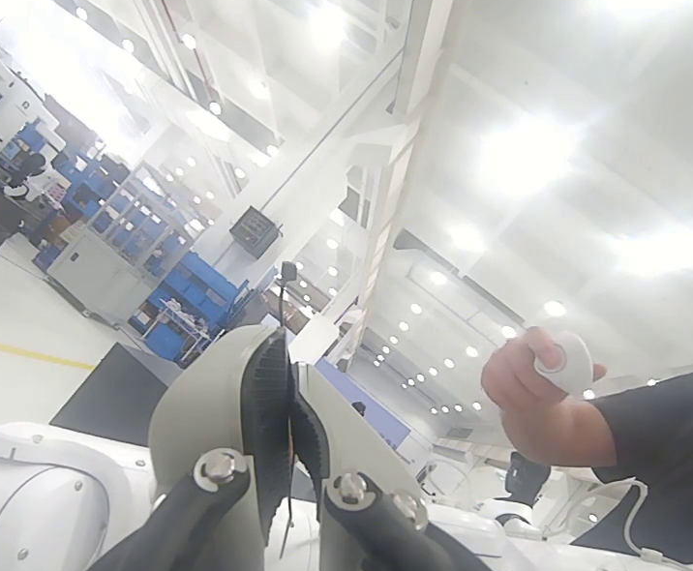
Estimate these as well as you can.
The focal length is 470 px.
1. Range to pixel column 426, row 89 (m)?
Close to 4.89m.
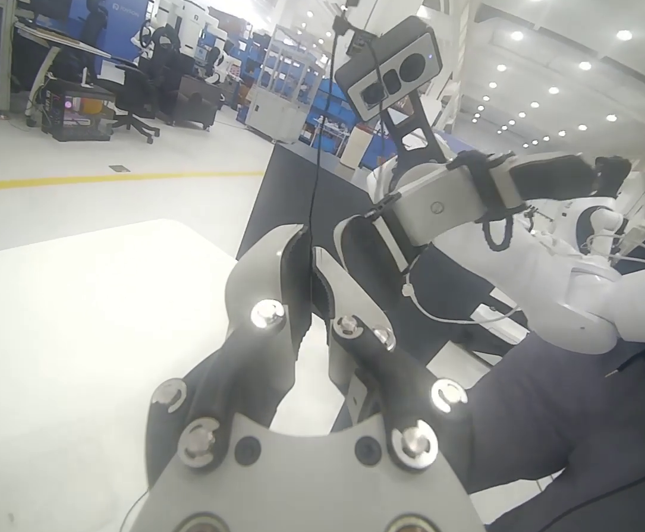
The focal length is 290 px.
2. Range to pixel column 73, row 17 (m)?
Close to 2.47m.
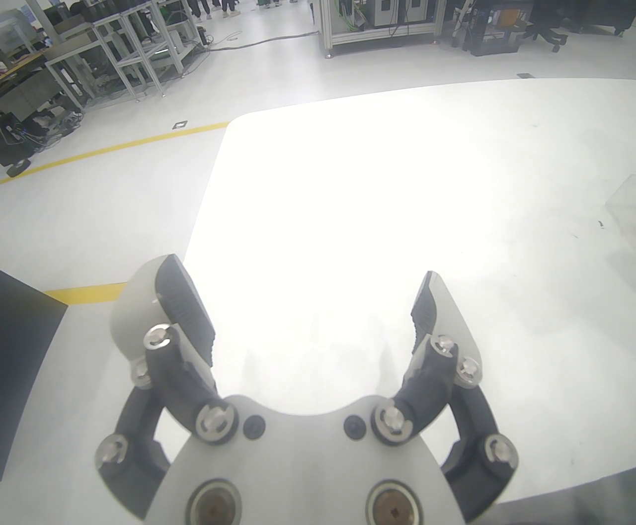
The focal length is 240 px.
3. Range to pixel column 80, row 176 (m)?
Close to 2.05m.
